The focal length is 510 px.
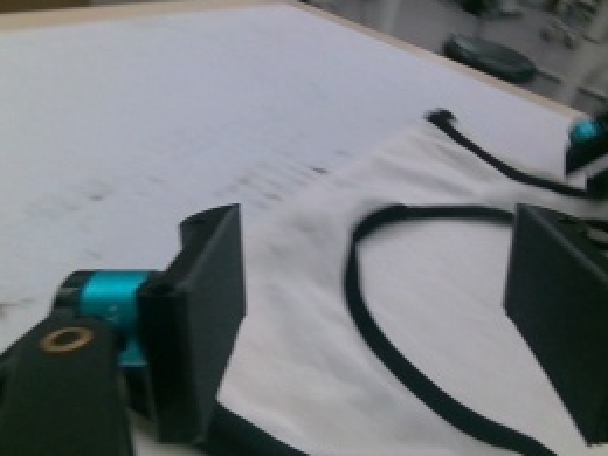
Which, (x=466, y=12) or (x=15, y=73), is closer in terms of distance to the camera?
(x=15, y=73)

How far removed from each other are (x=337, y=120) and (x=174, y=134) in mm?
124

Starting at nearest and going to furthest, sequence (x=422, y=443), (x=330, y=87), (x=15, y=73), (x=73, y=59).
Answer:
1. (x=422, y=443)
2. (x=15, y=73)
3. (x=73, y=59)
4. (x=330, y=87)

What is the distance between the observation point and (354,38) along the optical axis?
56.8cm

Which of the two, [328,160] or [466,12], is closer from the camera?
[328,160]

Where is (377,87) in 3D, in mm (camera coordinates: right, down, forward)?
(66, -125, 451)

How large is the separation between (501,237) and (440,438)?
14.7cm

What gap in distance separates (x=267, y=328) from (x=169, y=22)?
1.249 ft

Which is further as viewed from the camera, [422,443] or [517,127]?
[517,127]

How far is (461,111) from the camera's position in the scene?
1.467 ft

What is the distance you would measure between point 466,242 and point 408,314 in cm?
7.7

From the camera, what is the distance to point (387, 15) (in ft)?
7.026

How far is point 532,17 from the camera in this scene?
12.456 ft

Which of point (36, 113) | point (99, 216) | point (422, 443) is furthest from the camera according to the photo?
point (36, 113)

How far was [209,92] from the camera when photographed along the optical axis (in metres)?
0.370

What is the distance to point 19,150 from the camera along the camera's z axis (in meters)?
0.266

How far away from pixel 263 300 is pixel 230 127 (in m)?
0.156

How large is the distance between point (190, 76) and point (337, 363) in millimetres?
274

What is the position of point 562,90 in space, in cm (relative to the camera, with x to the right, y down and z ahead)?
(145.1, -77.4, 277.1)

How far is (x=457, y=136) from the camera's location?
1.221ft

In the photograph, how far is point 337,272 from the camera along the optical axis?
0.770 ft

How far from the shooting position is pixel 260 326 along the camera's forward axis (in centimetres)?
19.9

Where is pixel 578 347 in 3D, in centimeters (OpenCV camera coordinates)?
(4.6, 2.0, 8.1)
